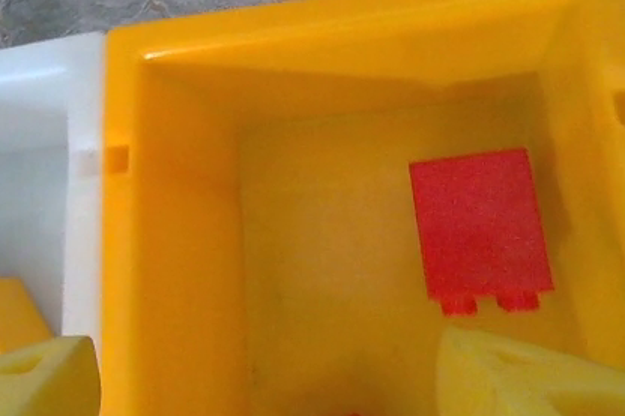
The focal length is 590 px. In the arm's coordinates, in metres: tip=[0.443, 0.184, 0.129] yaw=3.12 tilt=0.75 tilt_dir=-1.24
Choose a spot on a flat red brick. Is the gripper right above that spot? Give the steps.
Flat red brick: at (483, 230)
Where the gripper would land: (364, 324)
Error right in the image ~ 0.038 m
Error up in the image ~ 0.026 m
Image right, in the arm's axes = (cos(yaw), sin(yaw)) = (cos(3.12), sin(3.12)) = (-1.000, 0.022)
Image up, in the arm's axes = (-sin(yaw), cos(yaw)) = (-0.022, -1.000)
Move = error right * image right + error up * image up = 0.038 * (-1.000, 0.022) + 0.026 * (-0.022, -1.000) = (-0.039, -0.025) m
Target = tip + move = (0.443, 0.184) + (-0.039, -0.025) = (0.404, 0.159) m
Distance to move = sqrt((-0.039)**2 + (-0.025)**2) = 0.046 m
Lined up (within 0.02 m)? 0.046 >= 0.02, so no
